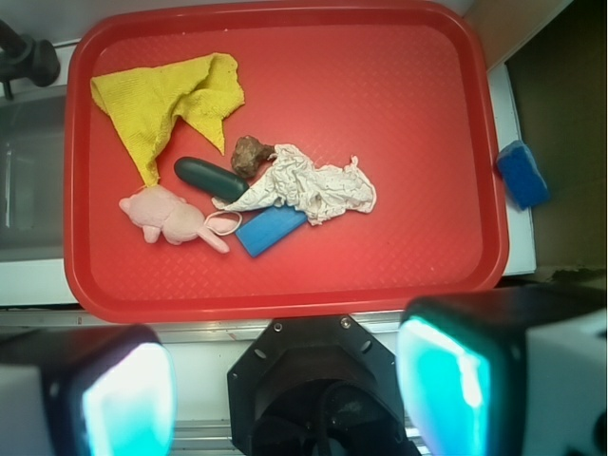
Range to the red tray at (418, 142) in cm? -> 29.4 centimeters
Any idea how far the yellow cloth at (166, 105) is from the red tray at (418, 142) in cm? -> 23.6 centimeters
Find the distance between the yellow cloth at (166, 105) and the camera. Give it in cm. -> 27.8 centimeters
Depth to the spot at (132, 79), please. Give it in cm. -> 27.8 centimeters
